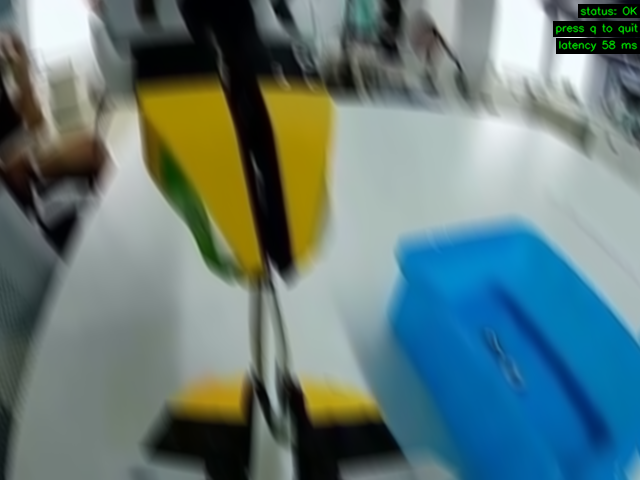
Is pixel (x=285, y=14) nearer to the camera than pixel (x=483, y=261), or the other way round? Pixel (x=285, y=14)
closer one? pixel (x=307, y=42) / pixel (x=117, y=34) Pixel (x=117, y=34)
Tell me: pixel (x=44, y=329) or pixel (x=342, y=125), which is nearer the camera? Pixel (x=44, y=329)
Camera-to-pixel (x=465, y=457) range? About 124 mm
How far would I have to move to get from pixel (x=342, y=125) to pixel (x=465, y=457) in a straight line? About 490 mm
